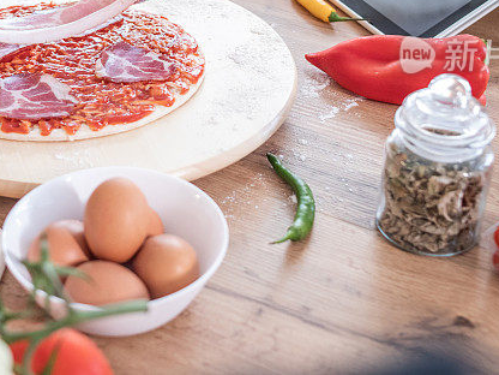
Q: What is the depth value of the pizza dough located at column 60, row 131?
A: Measured from the camera, the pizza dough located at column 60, row 131 is 112.3 centimetres away.
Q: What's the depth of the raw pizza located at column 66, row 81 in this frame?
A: The range from the camera to the raw pizza located at column 66, row 81 is 120.4 centimetres.
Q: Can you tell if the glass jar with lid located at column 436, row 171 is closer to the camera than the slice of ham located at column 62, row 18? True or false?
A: True.
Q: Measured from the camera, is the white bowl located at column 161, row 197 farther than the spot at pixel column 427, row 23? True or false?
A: False.
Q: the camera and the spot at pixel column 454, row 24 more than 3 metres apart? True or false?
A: False.
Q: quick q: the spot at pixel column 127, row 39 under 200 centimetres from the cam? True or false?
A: True.
